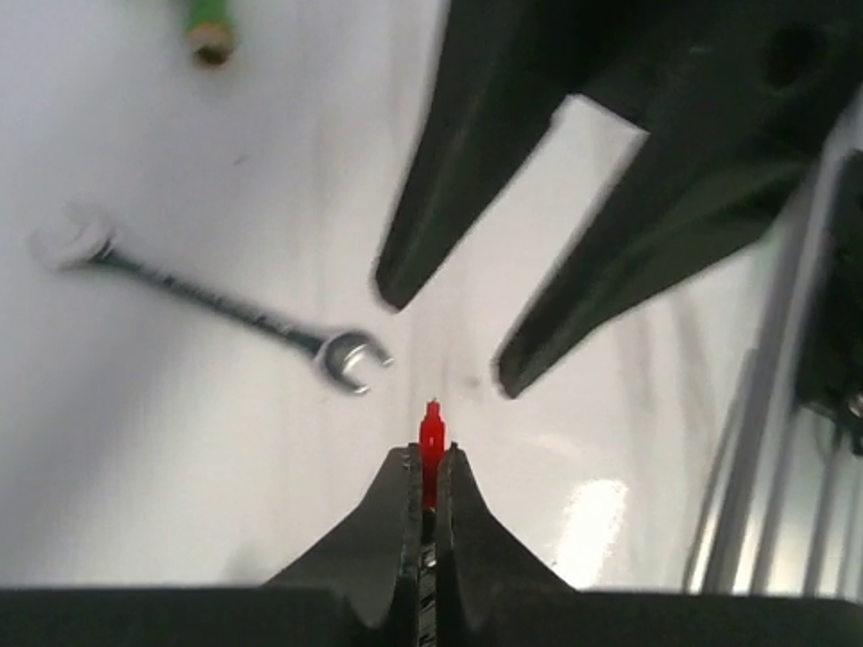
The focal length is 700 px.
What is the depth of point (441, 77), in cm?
14.1
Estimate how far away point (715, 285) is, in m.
0.41
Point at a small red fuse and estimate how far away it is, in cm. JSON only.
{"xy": [432, 438], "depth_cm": 14.5}
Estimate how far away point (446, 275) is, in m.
0.37
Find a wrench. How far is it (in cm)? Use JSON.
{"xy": [81, 244], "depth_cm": 32.3}
